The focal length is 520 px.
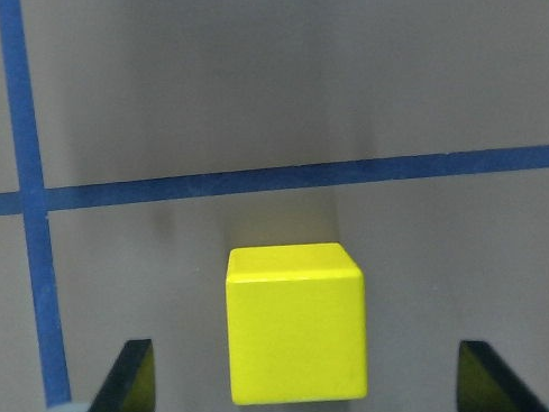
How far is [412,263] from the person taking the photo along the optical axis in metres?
0.237

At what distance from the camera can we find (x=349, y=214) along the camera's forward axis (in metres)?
0.232

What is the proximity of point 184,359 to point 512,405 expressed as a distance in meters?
0.153

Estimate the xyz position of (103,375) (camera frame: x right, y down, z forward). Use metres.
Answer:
(-0.077, 0.077, 0.236)

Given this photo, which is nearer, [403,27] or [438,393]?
[403,27]

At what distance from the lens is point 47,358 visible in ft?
0.764

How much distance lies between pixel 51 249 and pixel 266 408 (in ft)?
0.397

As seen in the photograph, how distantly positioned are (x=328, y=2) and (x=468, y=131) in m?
0.083

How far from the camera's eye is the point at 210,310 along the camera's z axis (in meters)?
0.234

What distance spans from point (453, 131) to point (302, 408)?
0.142 metres

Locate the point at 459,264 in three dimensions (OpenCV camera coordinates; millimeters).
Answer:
(83, 26, 238)

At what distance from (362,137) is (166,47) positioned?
9.3cm

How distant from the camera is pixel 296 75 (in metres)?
0.223

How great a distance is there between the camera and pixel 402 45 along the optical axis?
224 millimetres

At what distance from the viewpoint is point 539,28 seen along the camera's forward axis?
0.226 m

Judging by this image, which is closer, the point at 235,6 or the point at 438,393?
the point at 235,6

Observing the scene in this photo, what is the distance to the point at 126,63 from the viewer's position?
0.716 ft

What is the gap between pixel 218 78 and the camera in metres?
0.221

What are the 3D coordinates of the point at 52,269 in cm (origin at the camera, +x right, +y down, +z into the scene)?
(-9.8, 2.8, 22.8)

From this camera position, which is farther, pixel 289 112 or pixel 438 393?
pixel 438 393

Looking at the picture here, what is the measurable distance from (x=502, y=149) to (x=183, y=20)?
0.490ft
